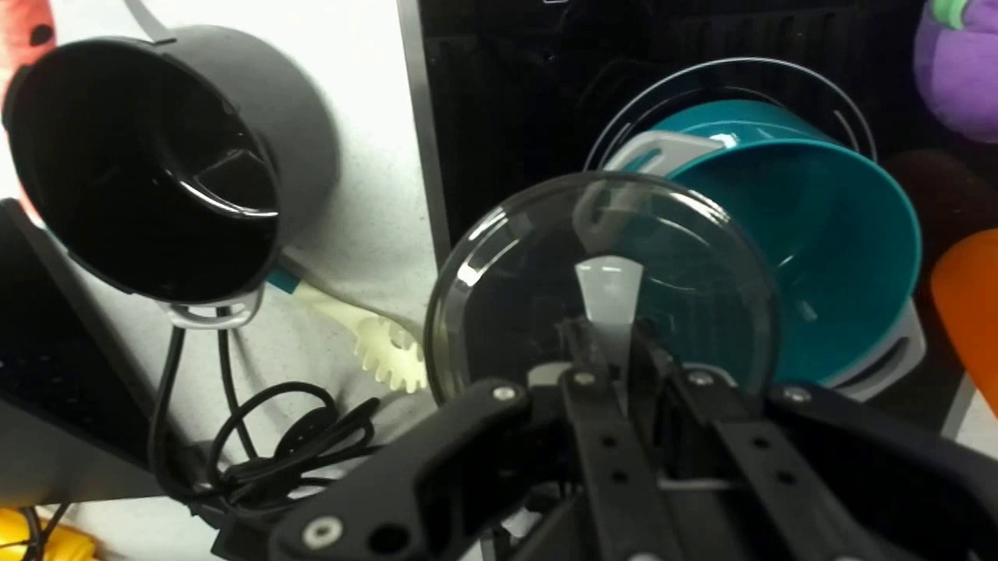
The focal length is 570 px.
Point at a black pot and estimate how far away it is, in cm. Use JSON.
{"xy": [171, 131], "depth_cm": 29.6}
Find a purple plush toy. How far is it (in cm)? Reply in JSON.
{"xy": [957, 29], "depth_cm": 20.2}
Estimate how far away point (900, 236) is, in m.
0.20
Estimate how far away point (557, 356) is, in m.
0.17
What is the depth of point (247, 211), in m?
0.32
